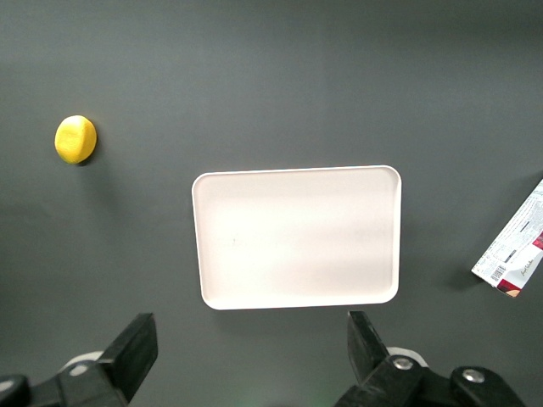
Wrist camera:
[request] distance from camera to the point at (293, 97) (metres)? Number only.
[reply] 0.566
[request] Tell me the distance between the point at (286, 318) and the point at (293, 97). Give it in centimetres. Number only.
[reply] 41.3
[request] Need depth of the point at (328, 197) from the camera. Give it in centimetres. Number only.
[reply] 59.7
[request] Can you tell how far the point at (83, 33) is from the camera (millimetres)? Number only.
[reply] 549
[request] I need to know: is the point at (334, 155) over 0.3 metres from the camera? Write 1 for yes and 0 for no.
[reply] 1
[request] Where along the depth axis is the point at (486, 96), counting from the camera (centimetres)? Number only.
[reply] 56.1
